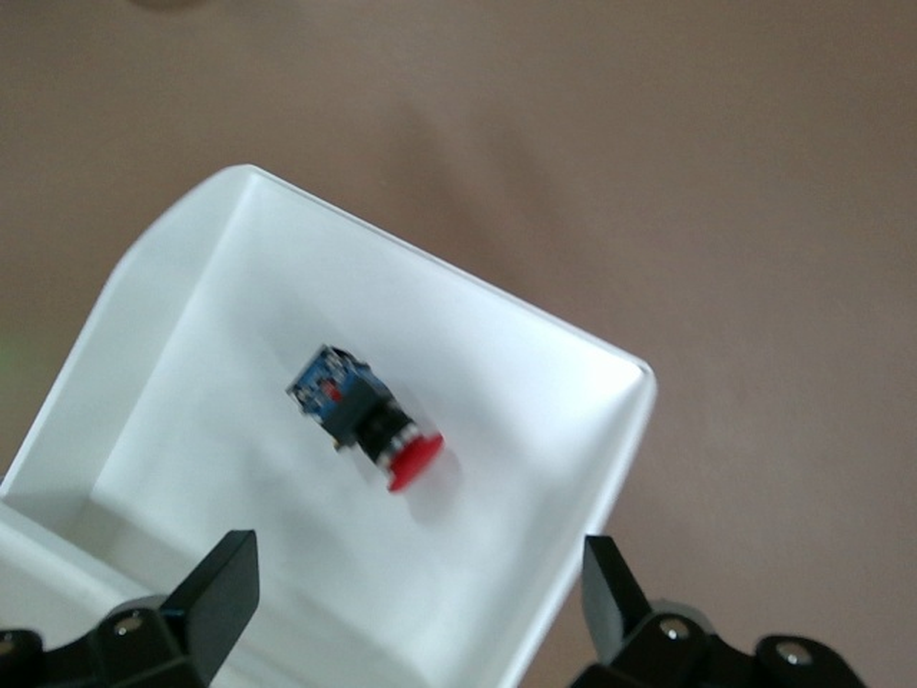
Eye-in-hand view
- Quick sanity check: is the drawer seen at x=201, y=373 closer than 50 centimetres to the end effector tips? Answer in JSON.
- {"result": true}
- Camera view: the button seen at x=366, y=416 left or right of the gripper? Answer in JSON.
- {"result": "left"}
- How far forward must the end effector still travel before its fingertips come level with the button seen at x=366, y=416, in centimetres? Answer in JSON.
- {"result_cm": 12.3}
